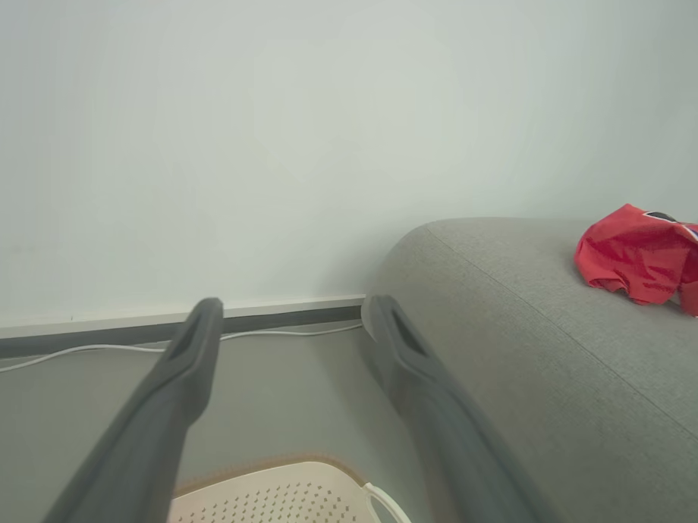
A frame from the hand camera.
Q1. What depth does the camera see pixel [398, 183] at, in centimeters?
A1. 72.8 centimeters

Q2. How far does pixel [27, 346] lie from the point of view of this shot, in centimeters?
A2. 55.1 centimeters

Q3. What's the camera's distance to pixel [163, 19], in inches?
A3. 15.7 inches

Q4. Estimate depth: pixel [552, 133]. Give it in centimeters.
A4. 83.2 centimeters

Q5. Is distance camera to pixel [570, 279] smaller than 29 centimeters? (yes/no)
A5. No

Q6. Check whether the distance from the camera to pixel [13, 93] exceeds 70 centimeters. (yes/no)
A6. No

